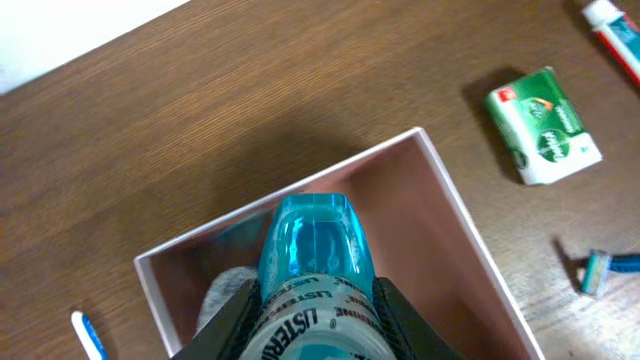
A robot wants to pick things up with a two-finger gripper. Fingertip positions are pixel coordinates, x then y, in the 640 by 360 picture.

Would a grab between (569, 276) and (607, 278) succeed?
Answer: Yes

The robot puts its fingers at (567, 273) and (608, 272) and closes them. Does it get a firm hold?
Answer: Yes

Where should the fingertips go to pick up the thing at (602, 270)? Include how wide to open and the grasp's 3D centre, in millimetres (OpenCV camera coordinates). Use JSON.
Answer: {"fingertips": [[566, 272], [610, 273]], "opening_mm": 36, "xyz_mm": [223, 77, 268]}

